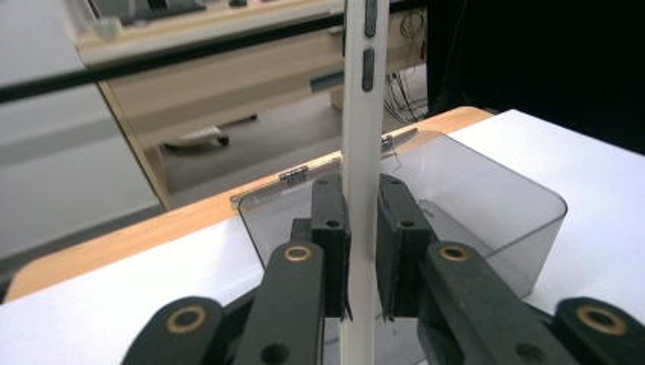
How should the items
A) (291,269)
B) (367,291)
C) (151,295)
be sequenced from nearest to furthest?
(291,269), (367,291), (151,295)

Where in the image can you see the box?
(531, 221)

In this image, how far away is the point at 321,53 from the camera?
4.781ft

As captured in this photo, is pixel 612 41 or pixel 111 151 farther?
pixel 111 151

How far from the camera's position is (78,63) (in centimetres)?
107.2

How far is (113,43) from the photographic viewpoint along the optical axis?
1.083 meters

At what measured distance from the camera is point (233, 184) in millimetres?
1596

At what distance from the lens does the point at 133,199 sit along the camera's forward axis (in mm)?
1394

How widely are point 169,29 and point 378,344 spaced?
1.265 metres

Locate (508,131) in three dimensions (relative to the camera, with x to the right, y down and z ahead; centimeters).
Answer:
(30.1, -8.3, 53.2)

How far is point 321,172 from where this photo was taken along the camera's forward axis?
34.2cm

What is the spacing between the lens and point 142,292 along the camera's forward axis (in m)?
0.356

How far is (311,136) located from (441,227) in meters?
1.564

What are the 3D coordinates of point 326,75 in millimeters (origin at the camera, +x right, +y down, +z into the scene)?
(15, -497, 1528)

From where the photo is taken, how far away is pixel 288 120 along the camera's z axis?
210.0cm

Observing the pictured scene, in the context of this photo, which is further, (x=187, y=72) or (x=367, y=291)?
(x=187, y=72)

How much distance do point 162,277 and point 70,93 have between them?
108.7cm

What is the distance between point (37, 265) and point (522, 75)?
1.566 m
